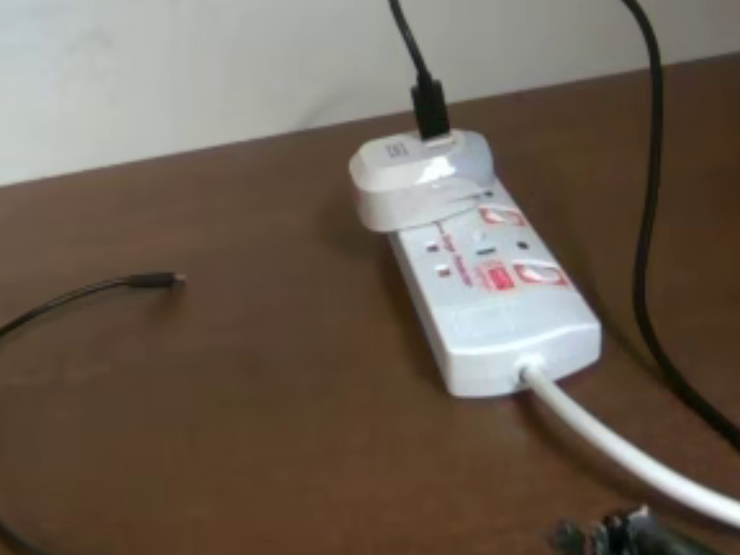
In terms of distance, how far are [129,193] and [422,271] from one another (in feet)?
0.87

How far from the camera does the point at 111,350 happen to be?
0.42 metres

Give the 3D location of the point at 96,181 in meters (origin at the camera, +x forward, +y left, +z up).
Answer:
(0.600, 0.205, 0.072)

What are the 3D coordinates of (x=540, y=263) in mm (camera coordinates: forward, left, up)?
(399, -74, 7)

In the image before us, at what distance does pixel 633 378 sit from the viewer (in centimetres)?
37.3

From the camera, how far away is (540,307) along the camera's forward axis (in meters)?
0.37

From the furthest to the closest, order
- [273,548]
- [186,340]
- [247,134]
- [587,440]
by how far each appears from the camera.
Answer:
1. [247,134]
2. [186,340]
3. [587,440]
4. [273,548]

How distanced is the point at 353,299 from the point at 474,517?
149mm

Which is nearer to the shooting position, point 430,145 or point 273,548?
point 273,548

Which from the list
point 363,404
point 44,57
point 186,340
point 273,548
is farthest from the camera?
point 44,57

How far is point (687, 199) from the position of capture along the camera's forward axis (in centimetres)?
49.0

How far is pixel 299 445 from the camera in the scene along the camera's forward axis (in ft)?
1.16

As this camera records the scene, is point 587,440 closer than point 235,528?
No

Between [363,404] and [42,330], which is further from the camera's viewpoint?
[42,330]

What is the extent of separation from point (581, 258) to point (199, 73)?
0.994 ft

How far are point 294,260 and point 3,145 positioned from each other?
276 millimetres

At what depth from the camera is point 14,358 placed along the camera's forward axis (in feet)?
1.39

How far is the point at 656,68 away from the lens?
2.069ft

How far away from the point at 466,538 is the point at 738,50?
19.07 inches

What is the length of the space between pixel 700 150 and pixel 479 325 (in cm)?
24.1

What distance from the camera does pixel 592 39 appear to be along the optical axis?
63.3 centimetres

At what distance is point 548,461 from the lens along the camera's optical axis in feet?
1.11

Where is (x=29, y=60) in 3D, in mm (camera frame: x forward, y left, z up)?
(564, 245, 157)
